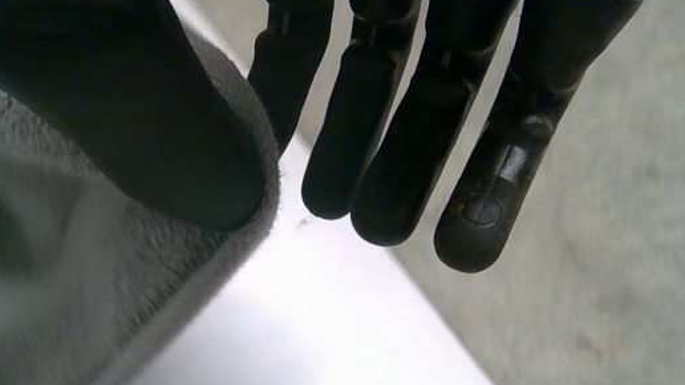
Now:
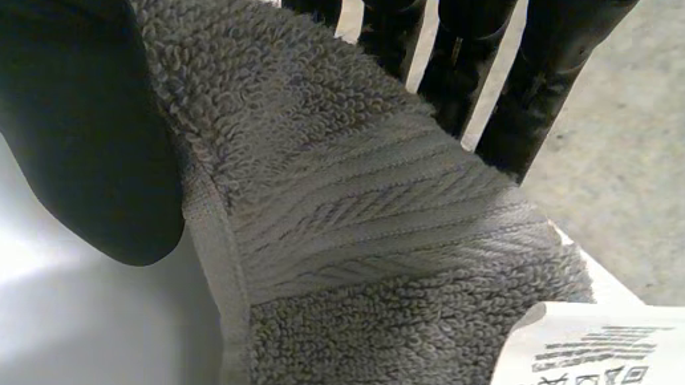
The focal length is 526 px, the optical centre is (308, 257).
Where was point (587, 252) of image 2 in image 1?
[455, 333]
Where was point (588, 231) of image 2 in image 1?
[459, 312]
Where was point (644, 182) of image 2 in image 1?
[515, 274]
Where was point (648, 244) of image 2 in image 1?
[511, 335]
